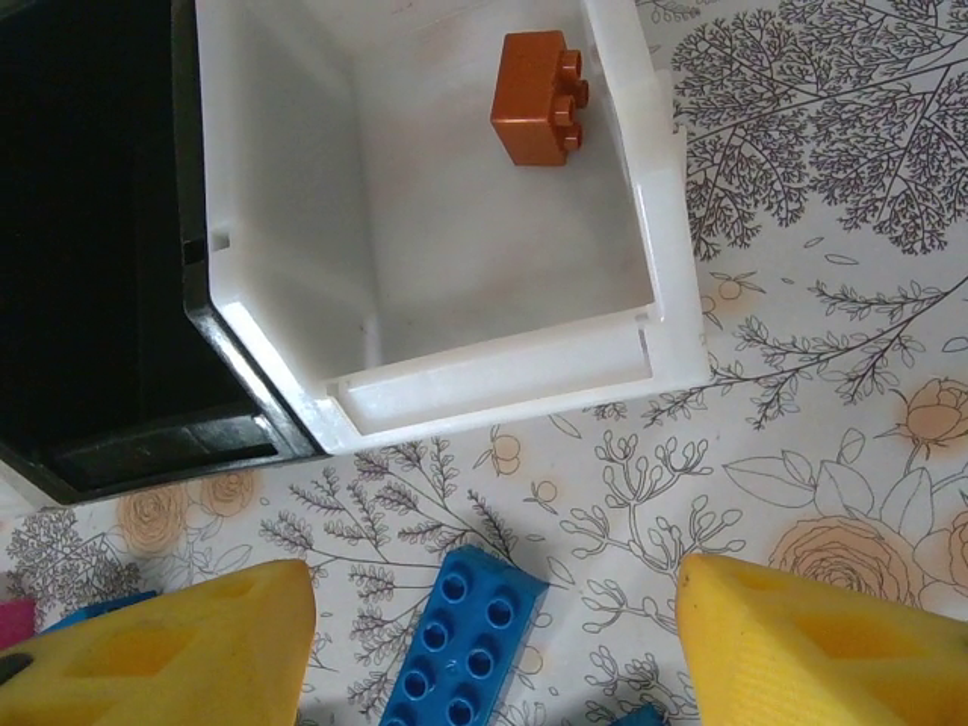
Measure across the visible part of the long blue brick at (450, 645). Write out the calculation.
True span ≈ 3.1 cm
Endpoints: (415, 631), (511, 670)
Span in pixels = sqrt((511 - 415)^2 + (670 - 631)^2) = 104 px
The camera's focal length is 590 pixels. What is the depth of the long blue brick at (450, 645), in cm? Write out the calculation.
Depth = focal length * true span / span in pixels = 590 * 3.1 / 104 = 17.6 cm
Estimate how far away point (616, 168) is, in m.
0.206
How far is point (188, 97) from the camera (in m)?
0.172
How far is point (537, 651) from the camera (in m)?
0.192
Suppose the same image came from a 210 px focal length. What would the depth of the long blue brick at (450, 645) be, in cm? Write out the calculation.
Depth = focal length * true span / span in pixels = 210 * 3.1 / 104 = 6.3 cm
